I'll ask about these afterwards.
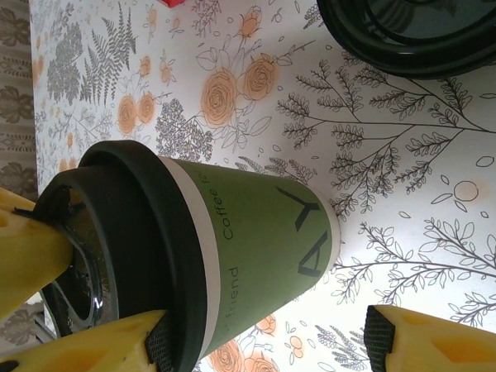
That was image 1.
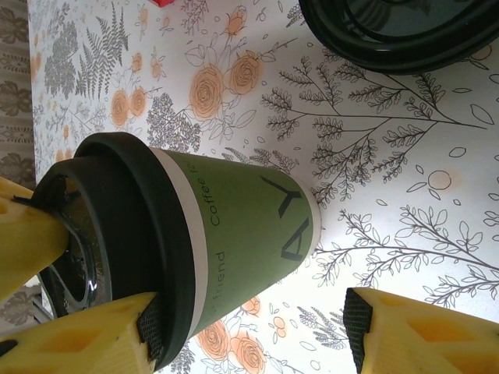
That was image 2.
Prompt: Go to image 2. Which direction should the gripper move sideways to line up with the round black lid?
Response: Right.

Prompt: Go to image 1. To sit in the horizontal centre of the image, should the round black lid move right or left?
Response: Left.

